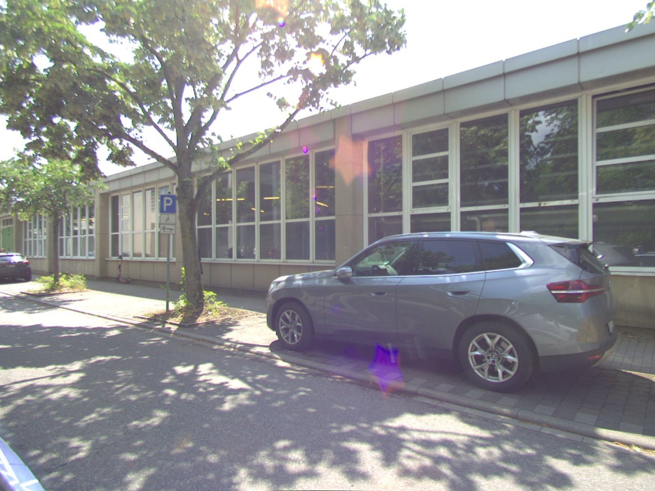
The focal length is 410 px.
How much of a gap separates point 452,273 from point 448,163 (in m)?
4.80

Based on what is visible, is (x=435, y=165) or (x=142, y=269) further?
(x=142, y=269)

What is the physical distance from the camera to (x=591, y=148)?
721 cm

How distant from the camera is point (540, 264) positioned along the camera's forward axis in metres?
4.14

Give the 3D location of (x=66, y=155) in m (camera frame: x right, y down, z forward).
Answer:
(-6.75, -2.27, 10.43)

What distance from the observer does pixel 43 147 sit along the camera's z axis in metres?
10.1

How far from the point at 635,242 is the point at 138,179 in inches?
659

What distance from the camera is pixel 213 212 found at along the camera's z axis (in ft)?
46.9

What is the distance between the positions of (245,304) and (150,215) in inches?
358

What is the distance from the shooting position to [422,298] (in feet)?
15.4

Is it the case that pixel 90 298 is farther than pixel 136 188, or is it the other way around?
pixel 136 188

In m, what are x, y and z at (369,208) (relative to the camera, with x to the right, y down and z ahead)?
(1.06, -0.90, 10.26)

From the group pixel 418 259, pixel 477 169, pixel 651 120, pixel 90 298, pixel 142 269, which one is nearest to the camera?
pixel 418 259

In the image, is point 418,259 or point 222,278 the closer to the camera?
point 418,259

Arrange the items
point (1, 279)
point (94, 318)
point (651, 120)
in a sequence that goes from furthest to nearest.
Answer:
point (1, 279) → point (94, 318) → point (651, 120)

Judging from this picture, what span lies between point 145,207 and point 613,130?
16.7 m

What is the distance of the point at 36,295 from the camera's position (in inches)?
563

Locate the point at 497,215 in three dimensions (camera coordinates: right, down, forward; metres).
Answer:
(3.56, -0.61, 8.60)

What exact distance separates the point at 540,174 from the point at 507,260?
4633 millimetres

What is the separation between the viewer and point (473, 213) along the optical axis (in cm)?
896

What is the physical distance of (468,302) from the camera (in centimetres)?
437

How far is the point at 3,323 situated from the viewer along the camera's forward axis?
8668 mm

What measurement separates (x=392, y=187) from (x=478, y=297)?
5841 mm
